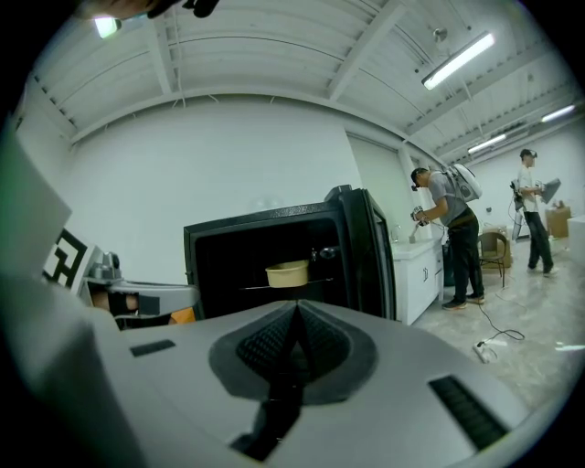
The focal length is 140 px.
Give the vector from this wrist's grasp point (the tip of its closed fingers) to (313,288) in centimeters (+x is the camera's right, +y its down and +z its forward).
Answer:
(6.1, 10.1, 25.3)

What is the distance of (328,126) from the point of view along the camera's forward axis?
59.18 inches

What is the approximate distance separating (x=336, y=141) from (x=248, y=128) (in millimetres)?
1055

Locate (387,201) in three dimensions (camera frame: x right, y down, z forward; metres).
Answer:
(1.474, -0.487, 1.928)

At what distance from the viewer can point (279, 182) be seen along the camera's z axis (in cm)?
116.3

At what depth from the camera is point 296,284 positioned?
0.313 meters

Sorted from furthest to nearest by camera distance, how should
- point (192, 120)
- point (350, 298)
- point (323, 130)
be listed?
point (323, 130) > point (192, 120) > point (350, 298)

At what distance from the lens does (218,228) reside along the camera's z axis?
0.266 m

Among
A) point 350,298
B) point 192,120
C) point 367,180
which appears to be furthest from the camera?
point 367,180

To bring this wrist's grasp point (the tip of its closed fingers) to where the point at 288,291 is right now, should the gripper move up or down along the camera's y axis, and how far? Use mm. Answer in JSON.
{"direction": "down", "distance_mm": 108}

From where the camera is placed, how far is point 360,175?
1805 millimetres

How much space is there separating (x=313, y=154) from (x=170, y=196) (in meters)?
1.394

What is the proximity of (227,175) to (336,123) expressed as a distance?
1622 mm

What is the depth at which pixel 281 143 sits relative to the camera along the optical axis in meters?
1.233

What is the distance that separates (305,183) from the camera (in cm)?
124.9

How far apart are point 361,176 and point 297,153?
42.57 inches

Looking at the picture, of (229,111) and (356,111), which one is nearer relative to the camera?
(229,111)

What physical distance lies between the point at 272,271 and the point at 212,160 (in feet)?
3.856

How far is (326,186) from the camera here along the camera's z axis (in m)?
1.322

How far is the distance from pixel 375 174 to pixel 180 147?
254.7cm

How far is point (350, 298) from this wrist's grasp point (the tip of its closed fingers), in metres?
0.196

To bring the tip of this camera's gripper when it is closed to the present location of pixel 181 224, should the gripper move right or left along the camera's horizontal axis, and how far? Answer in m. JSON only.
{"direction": "left", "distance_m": 0.827}

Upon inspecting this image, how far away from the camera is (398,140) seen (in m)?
2.146

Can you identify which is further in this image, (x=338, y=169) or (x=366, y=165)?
(x=366, y=165)

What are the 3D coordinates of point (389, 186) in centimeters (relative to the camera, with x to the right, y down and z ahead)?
(163.8, -79.2, 202.8)

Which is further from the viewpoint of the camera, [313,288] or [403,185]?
[403,185]

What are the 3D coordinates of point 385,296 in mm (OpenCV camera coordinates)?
(151, 108, 193)
